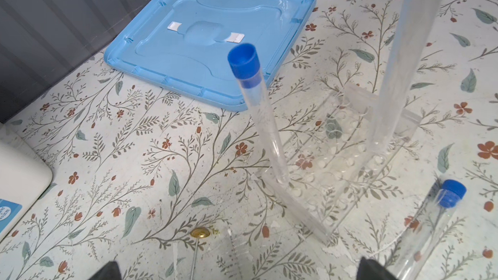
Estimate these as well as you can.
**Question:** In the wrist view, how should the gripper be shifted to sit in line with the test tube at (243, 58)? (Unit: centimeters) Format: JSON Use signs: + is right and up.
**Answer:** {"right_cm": 0, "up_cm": 7}

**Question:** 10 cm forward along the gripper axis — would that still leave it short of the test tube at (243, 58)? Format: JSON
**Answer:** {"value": false}

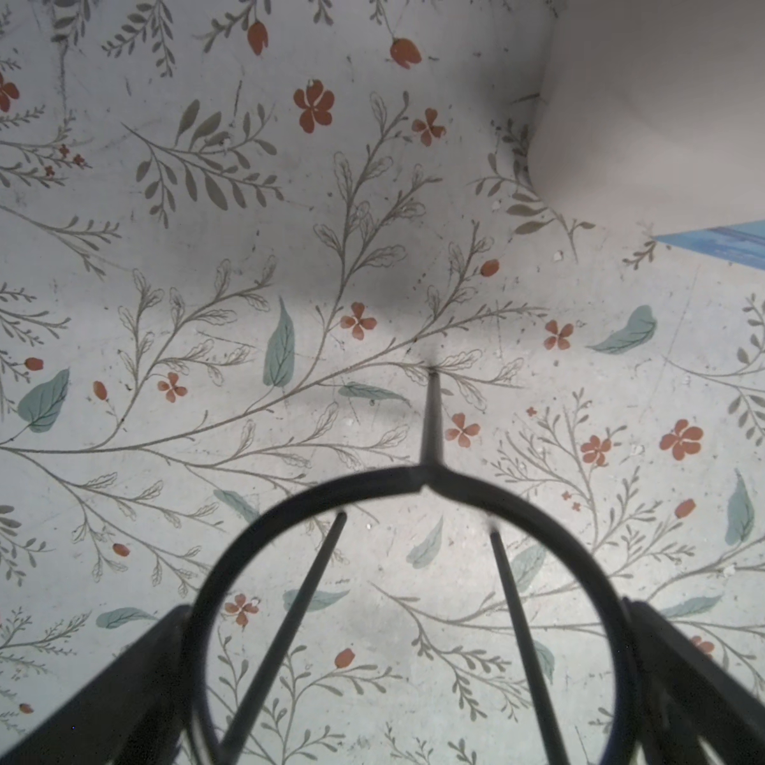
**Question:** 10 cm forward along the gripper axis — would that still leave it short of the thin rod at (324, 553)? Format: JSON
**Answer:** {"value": false}

